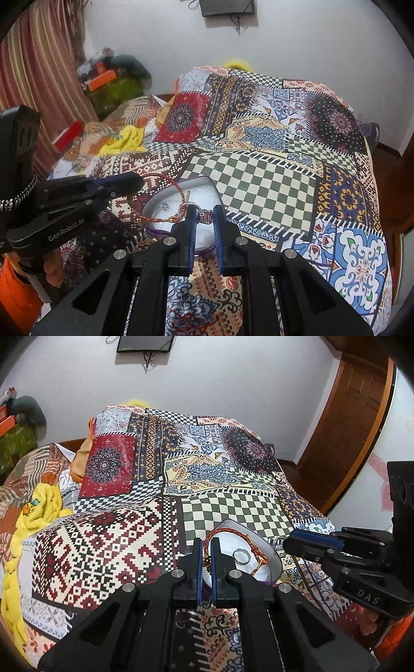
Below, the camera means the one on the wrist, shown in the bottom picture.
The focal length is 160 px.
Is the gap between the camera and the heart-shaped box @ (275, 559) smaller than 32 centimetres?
Yes.
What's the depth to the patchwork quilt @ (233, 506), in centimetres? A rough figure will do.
26 centimetres.
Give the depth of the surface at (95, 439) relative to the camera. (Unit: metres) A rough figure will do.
0.38 metres.
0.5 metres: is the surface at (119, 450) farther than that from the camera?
No.
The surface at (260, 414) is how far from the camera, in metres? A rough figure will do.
1.38 metres.
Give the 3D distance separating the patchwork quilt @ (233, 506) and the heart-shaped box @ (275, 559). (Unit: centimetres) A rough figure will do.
12 centimetres.
